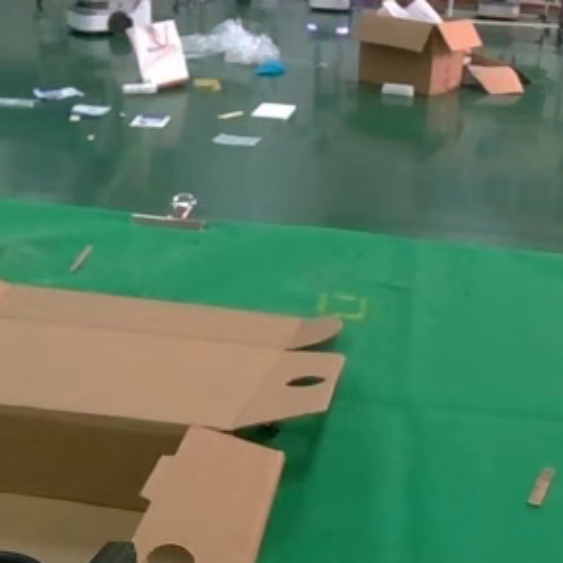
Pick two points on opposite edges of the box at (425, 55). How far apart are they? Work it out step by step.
Real span ≈ 55.7 cm
Endpoints: (361, 51), (464, 59)
Span in pixels = √((464 - 361)² + (59 - 51)²) = 103 px
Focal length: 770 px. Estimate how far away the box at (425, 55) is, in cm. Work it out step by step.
Distance = focal length × real span / span in pixels = 770 × 55.7 / 103 = 416.4 cm
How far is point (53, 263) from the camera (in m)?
0.663
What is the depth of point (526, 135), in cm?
358.9
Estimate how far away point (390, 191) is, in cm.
292.9
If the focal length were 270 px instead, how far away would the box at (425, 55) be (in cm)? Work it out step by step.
Distance = focal length × real span / span in pixels = 270 × 55.7 / 103 = 146.0 cm
